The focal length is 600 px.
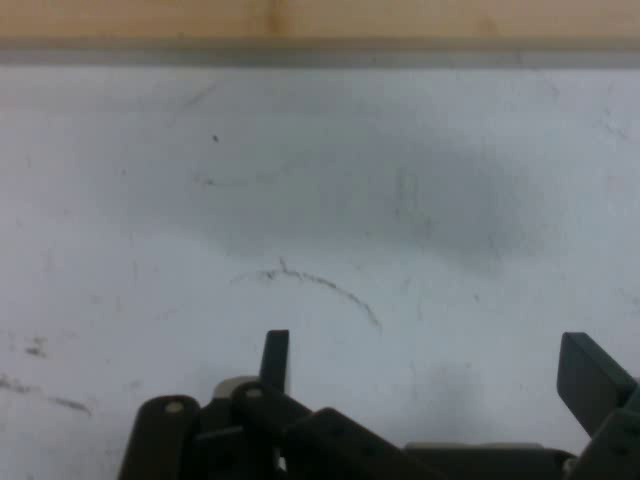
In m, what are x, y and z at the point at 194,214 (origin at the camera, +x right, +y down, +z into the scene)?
(-0.058, -0.011, 0.278)

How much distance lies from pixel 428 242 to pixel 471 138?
55 millimetres

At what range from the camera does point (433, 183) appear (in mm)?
276

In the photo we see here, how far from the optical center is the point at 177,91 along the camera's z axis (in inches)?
11.64

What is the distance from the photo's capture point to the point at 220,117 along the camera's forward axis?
291 millimetres

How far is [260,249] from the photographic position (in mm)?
271

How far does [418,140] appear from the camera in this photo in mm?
282

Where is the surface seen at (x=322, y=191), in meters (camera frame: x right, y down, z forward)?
(0.001, -0.022, 0.278)

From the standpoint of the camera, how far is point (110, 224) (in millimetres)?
278

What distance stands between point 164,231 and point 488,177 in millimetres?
149

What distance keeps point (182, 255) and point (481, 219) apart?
5.31 inches

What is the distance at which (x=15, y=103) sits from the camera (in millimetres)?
298

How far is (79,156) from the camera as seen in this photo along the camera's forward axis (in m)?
0.289

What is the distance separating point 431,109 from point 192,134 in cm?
11.4

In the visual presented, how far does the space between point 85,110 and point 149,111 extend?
0.103 ft

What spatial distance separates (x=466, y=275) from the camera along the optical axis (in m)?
0.264

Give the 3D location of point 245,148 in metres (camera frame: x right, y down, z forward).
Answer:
(-0.036, -0.043, 0.287)

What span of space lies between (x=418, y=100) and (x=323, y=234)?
8.0 centimetres
